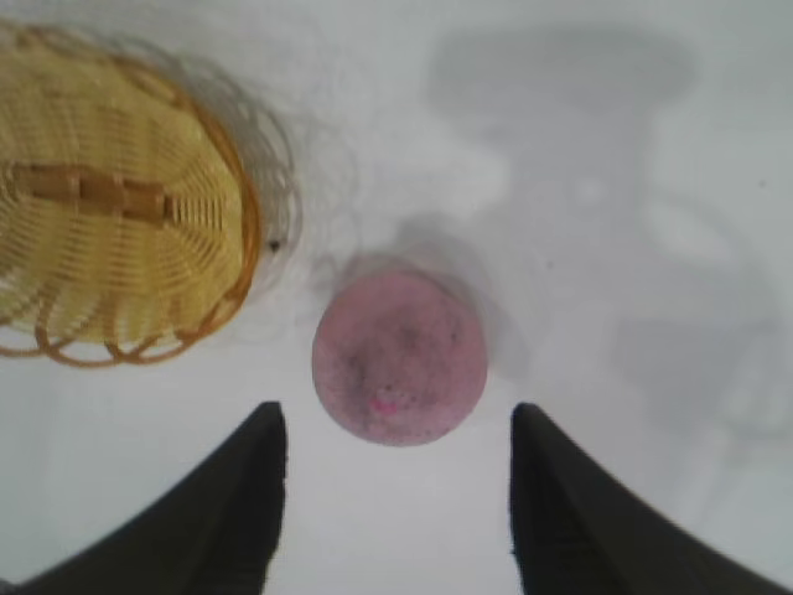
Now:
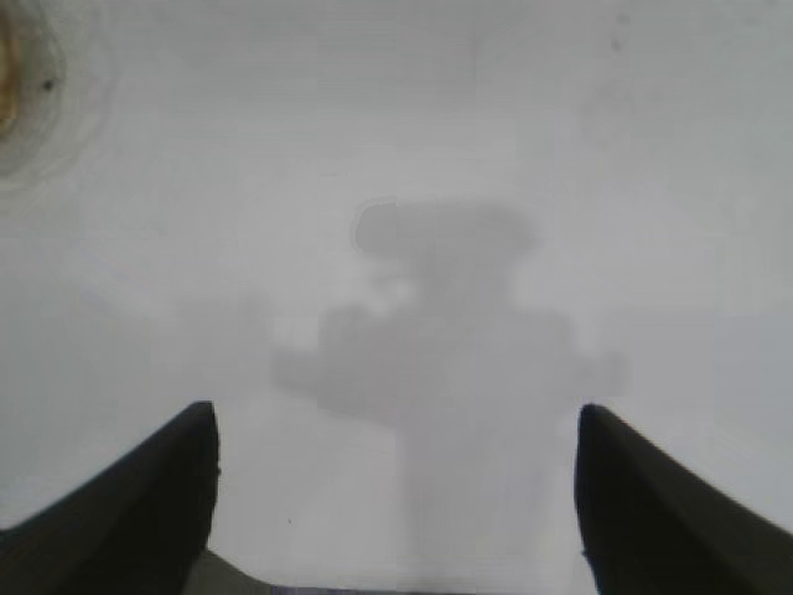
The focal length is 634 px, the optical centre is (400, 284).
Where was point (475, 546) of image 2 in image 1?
out of view
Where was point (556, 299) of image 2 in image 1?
out of view
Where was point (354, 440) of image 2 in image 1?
out of view
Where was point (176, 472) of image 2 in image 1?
on the gripper
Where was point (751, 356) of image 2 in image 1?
out of view
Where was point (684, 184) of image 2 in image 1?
out of view
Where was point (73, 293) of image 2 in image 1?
hidden
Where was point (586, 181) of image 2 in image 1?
out of view
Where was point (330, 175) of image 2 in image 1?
hidden
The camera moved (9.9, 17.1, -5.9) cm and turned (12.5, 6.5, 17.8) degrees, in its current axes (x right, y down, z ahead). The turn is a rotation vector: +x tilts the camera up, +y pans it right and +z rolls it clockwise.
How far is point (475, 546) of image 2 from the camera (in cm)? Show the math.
Match in image 1: out of view, so can't triangulate
Estimated depth ≈ 32.7 cm
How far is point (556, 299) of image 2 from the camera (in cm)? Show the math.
Match in image 1: out of view, so can't triangulate
Estimated depth ≈ 32.0 cm
